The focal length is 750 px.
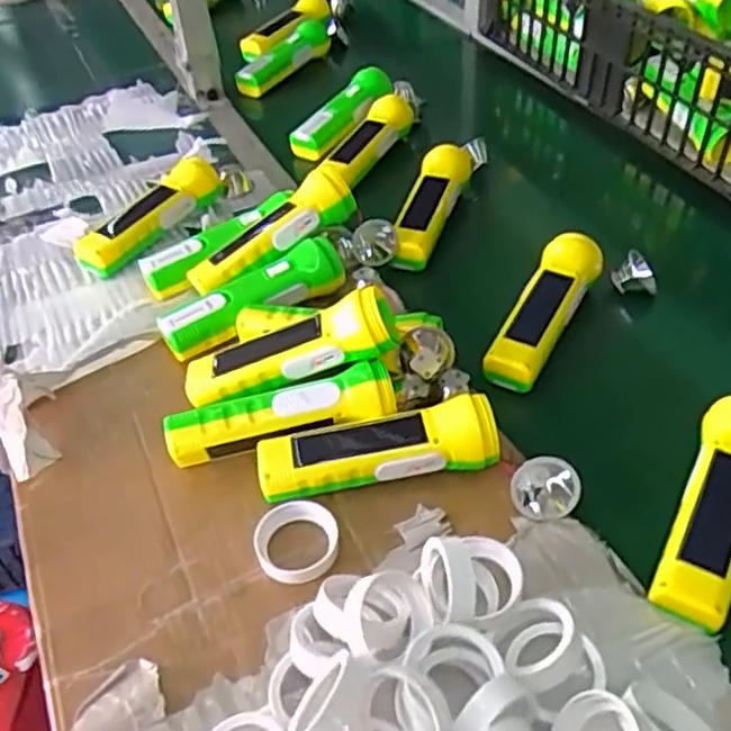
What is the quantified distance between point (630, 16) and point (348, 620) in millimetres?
615

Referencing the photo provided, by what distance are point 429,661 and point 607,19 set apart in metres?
0.631

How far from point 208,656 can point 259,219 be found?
380 mm

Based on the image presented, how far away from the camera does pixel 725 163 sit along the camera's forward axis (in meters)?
0.687

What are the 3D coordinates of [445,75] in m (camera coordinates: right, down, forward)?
(0.125, -0.449, 1.156)

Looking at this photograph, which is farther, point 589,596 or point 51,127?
point 51,127

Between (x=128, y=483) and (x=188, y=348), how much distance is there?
0.127 metres

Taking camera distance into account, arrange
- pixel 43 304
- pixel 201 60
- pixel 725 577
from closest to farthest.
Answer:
1. pixel 725 577
2. pixel 43 304
3. pixel 201 60

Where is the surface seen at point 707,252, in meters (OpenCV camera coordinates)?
(0.349, -0.115, 0.759)

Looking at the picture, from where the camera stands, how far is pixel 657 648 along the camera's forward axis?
1.360ft

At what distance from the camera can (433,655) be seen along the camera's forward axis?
399mm

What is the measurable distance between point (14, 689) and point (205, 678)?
32.8 cm

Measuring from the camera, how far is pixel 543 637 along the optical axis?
1.353ft

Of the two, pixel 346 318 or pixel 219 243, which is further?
pixel 219 243

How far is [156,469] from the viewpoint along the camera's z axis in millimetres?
529

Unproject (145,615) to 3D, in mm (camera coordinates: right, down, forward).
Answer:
(-133, 151, 449)

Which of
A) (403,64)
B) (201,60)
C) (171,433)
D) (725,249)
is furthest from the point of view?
(403,64)

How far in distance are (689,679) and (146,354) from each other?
0.450 metres

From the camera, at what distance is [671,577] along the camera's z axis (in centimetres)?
43.1

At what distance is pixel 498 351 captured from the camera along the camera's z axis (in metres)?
0.579

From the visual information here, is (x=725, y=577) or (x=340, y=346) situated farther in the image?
(x=340, y=346)

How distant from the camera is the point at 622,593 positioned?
446mm

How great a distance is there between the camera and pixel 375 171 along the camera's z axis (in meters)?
0.787
